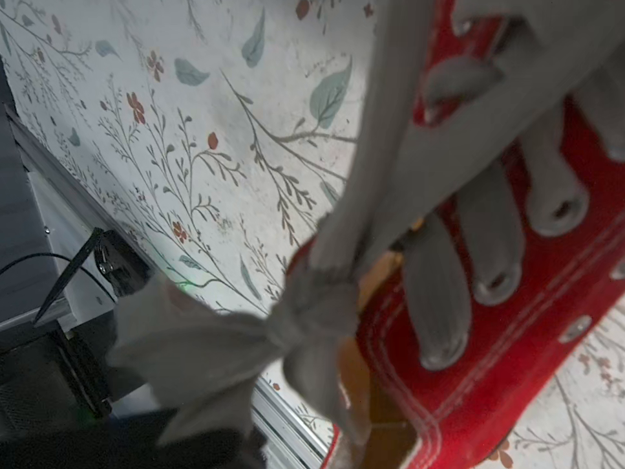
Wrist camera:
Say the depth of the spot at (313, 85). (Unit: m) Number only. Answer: 0.180
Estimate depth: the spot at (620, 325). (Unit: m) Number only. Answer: 0.113
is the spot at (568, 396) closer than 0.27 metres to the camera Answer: Yep
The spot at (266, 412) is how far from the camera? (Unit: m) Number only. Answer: 0.335
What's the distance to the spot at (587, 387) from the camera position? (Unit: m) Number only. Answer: 0.127
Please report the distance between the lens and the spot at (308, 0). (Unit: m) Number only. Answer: 0.167
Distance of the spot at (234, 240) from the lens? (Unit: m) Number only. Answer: 0.276
